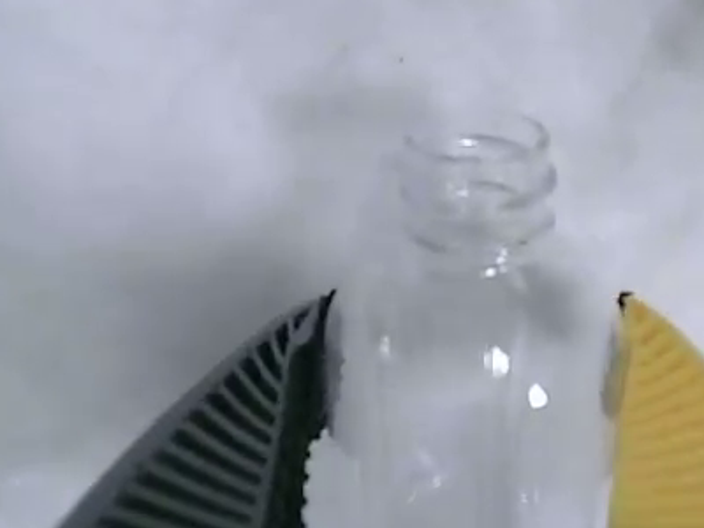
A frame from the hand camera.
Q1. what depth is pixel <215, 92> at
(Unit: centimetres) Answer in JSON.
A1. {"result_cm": 12.0}

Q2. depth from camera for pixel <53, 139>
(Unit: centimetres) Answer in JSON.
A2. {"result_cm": 12.7}

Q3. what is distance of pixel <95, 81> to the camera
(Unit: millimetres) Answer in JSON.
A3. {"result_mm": 121}

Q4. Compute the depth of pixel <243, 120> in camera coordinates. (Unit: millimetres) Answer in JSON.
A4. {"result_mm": 122}

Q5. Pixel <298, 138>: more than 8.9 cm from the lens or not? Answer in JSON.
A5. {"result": true}

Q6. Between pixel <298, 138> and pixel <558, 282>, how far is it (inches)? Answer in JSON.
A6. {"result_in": 1.8}

